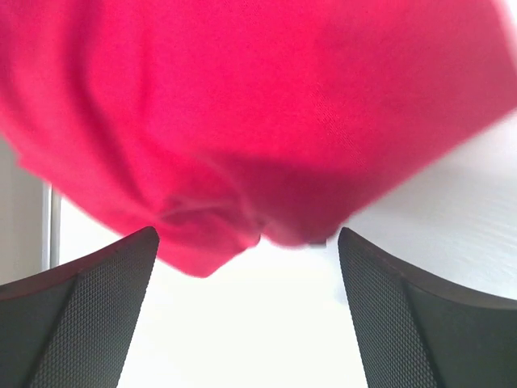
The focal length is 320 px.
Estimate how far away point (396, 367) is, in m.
0.086
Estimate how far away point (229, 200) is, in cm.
16.3
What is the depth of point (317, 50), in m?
0.140
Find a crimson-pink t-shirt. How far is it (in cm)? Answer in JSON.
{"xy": [258, 105], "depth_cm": 14.8}
